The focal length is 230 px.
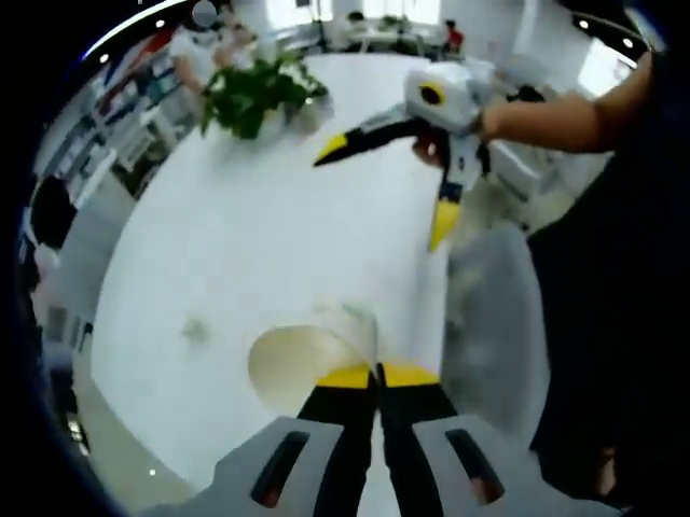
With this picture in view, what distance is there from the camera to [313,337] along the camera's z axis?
0.09 meters

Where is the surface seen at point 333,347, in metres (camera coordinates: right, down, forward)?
(-0.014, 0.034, 0.089)

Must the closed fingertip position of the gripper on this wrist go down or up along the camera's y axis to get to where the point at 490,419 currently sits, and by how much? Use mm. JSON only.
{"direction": "down", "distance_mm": 192}

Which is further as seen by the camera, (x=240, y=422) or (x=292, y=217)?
(x=292, y=217)

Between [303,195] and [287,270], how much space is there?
0.20 meters

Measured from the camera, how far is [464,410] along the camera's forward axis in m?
0.32

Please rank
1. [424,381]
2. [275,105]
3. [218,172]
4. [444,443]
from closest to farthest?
[444,443] < [424,381] < [275,105] < [218,172]

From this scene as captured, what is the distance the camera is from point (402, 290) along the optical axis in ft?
1.40

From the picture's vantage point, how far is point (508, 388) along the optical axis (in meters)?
0.27

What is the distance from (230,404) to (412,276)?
1.476 ft

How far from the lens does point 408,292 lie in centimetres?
42.6

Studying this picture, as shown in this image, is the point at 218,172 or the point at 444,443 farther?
the point at 218,172

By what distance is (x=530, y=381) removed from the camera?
237mm

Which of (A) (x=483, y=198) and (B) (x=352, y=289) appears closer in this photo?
(B) (x=352, y=289)

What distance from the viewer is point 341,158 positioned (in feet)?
0.80

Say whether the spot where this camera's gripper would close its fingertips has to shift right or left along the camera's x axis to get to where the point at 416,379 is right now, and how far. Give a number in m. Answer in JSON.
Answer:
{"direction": "right", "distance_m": 0.024}

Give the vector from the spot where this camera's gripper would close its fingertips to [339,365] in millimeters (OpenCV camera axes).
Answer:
(-10, -8, -35)

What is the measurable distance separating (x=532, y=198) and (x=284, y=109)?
1176 millimetres

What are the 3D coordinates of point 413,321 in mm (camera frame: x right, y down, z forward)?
(82, 103, 403)

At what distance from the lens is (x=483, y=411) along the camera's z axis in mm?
281

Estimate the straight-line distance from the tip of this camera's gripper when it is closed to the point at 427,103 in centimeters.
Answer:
22.2

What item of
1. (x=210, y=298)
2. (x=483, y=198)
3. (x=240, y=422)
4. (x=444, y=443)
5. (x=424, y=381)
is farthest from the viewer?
(x=483, y=198)

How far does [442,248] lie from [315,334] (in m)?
0.42

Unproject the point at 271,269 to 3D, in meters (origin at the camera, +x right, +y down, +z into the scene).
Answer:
(-0.200, 0.010, 0.446)

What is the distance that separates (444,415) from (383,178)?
556mm

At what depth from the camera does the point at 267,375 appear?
0.09 meters

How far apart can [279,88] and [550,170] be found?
47.90 inches
